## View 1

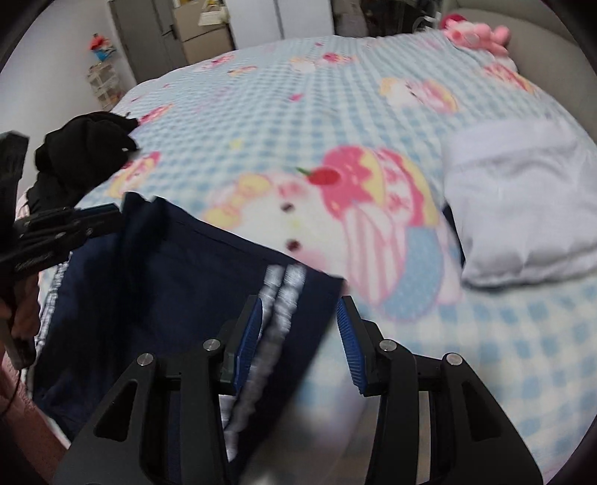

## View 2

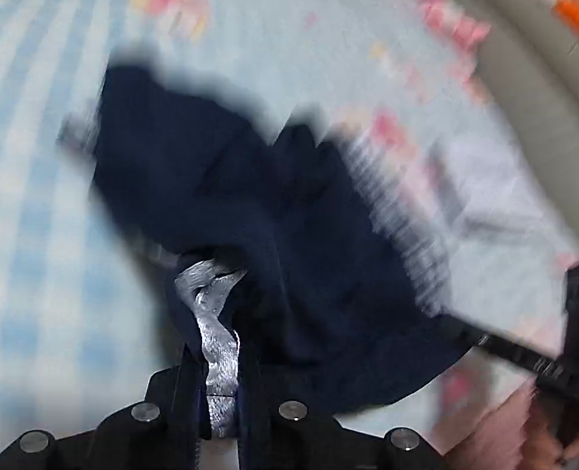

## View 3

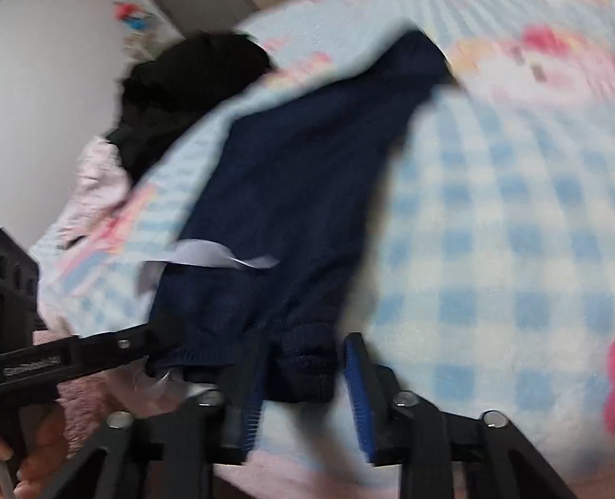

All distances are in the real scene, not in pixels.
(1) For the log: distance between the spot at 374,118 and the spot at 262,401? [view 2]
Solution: approx. 0.458 m
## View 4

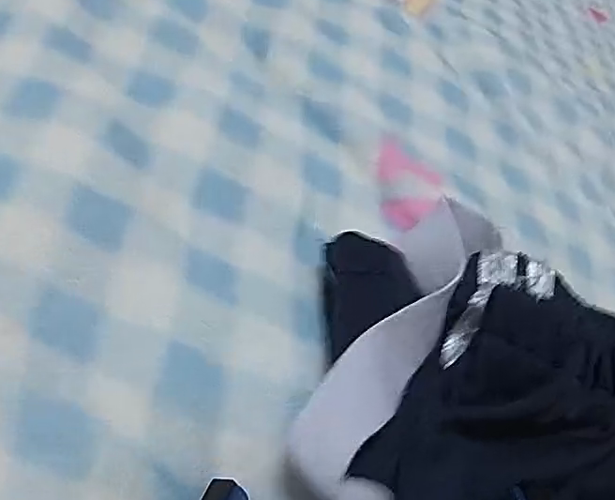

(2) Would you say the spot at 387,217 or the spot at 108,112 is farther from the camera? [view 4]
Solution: the spot at 387,217
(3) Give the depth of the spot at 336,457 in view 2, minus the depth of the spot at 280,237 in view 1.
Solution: -0.117 m
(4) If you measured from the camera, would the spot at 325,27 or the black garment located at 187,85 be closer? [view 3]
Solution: the black garment located at 187,85
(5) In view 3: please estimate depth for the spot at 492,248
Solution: approx. 0.112 m
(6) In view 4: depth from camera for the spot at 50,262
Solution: approx. 0.119 m
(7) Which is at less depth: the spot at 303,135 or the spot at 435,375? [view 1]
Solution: the spot at 435,375
